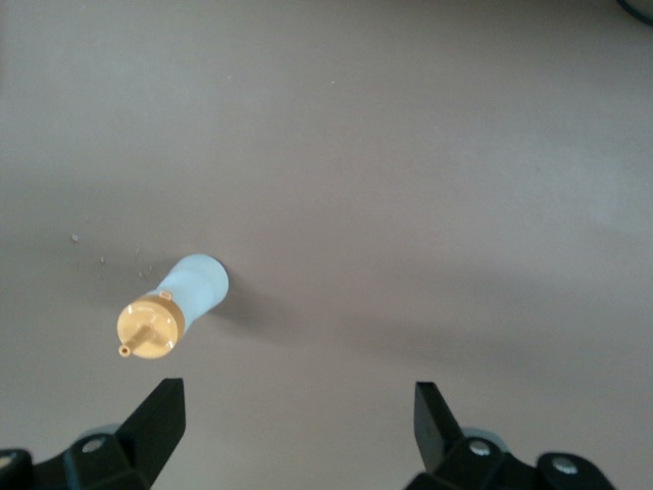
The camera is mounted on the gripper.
1. What's the sideways correction so the jaws line up with the bottle? Answer in millimetres. Leave out the unit. Use signs: + is left.
135
2. In the approach direction, what's the distance between the fingertips and the bottle? Answer in millimetres. Leave out the unit.
170
